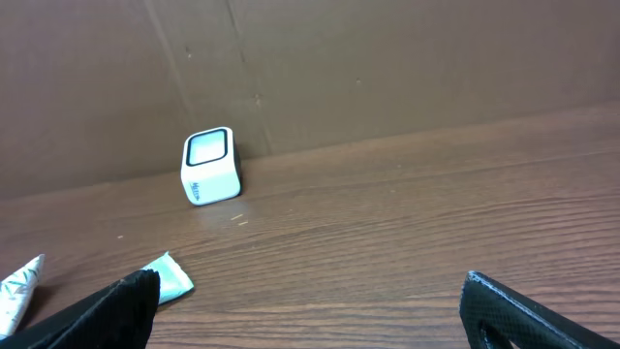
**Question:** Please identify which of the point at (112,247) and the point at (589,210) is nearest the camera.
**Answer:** In the depth comparison of the point at (112,247) and the point at (589,210), the closer one is the point at (589,210).

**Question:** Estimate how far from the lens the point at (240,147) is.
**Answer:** Along the camera's viewing axis, the point at (240,147) is 65.1cm out.

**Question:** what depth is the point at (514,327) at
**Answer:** As far as I can tell, the point at (514,327) is 7.0cm from the camera.

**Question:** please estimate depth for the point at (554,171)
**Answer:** Along the camera's viewing axis, the point at (554,171) is 39.9cm out.

